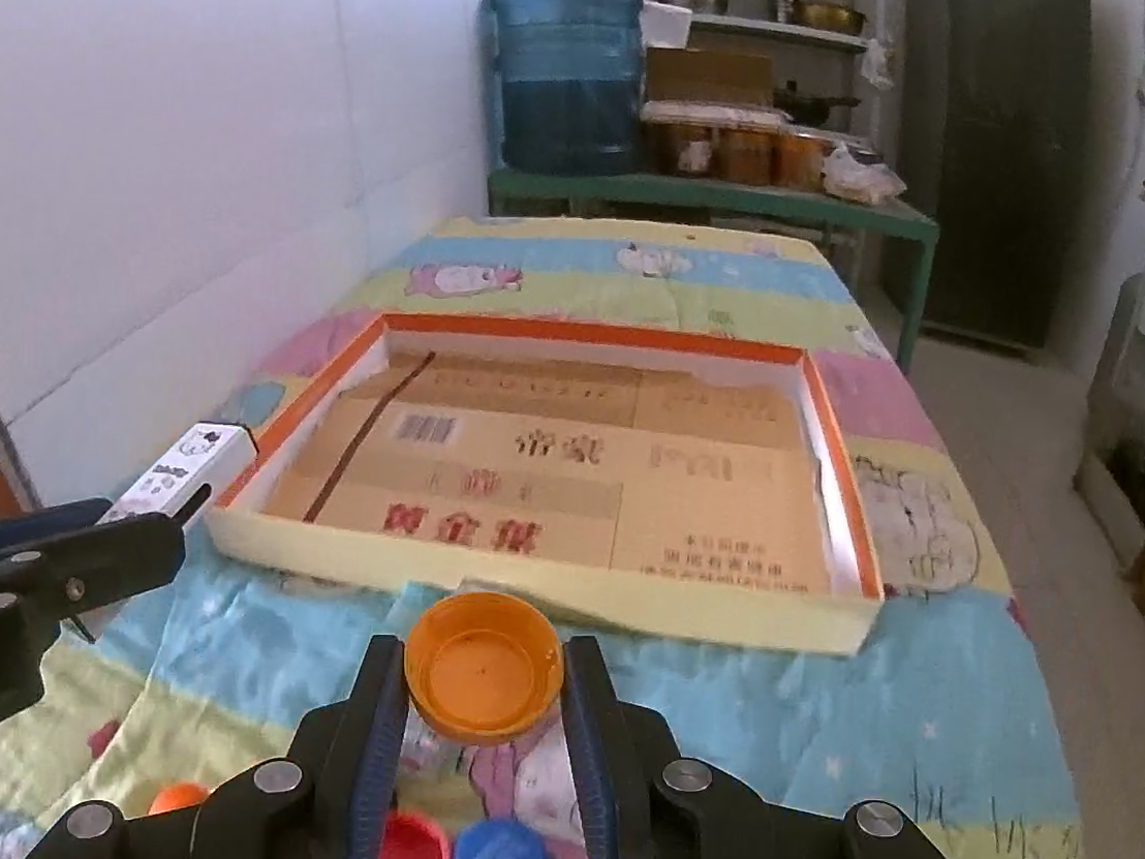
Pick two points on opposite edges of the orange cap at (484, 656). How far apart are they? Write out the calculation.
Real span: about 3.0 cm
Edge pixels: (484, 592), (484, 744)
Span in the image = 744 - 592 = 152 px
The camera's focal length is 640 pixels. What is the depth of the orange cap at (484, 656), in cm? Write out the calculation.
Depth = focal length * real span / span in the image = 640 * 3.0 / 152 = 12.6 cm
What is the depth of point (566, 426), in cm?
35.7
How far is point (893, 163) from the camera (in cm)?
165.6
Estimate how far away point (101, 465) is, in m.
0.339
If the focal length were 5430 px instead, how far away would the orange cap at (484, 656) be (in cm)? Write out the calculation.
Depth = focal length * real span / span in the image = 5430 * 3.0 / 152 = 107.2 cm
